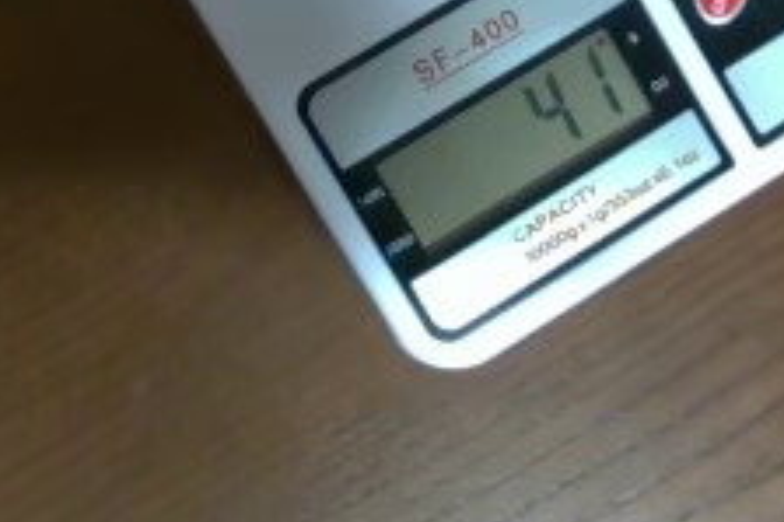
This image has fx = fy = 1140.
> left or right: which way must the display at 558,110 shift to be centred horizontally in the frame?
left
> Is the display at 558,110 too wide for the jaws at an opening of 8mm?
yes
